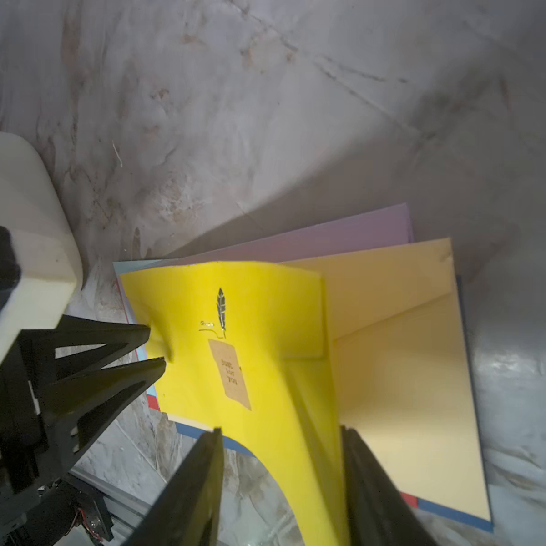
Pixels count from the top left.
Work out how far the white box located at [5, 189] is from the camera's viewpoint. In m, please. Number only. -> 0.223
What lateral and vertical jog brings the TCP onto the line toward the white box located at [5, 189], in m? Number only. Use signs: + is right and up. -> (-0.202, +0.038)
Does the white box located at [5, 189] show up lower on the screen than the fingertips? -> no
